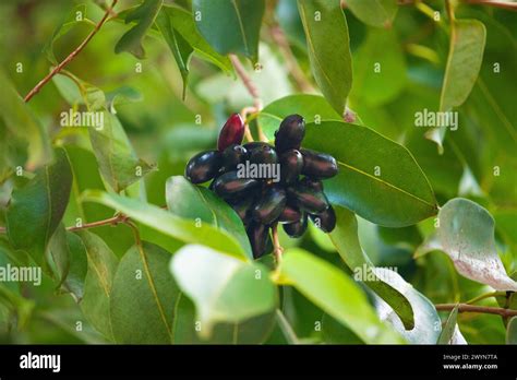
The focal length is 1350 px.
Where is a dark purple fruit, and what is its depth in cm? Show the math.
Position in the image: (233, 185)
Endpoints: (214, 186), (260, 183)
Apparent span = √((260 - 214)² + (186 - 183)²) = 46 px
True span ≈ 2.1 cm
Distance from the camera = focal length × true span / apparent span = 1350 × 2.1 / 46 = 61.6 cm
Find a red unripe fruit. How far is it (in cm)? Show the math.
Position in the image: (231, 132)
Endpoints: (219, 151), (240, 116)
Apparent span = √((240 - 219)² + (151 - 116)²) = 41 px
True span ≈ 1.9 cm
Distance from the camera = focal length × true span / apparent span = 1350 × 1.9 / 41 = 62.6 cm
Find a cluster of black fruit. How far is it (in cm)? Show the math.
Position in the image: (267, 191)
Endpoints: (202, 152), (335, 215)
Apparent span = √((335 - 202)² + (215 - 152)²) = 147 px
True span ≈ 6.8 cm
Distance from the camera = focal length × true span / apparent span = 1350 × 6.8 / 147 = 62.4 cm
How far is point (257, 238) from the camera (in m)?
0.623
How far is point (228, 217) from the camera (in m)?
0.604
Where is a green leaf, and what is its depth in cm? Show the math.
Position in the image: (168, 223)
Endpoints: (85, 192), (247, 256)
Apparent span = √((247 - 85)² + (256 - 192)²) = 174 px
True span ≈ 6.6 cm
Distance from the camera = focal length × true span / apparent span = 1350 × 6.6 / 174 = 51.2 cm
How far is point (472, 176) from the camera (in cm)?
90.4
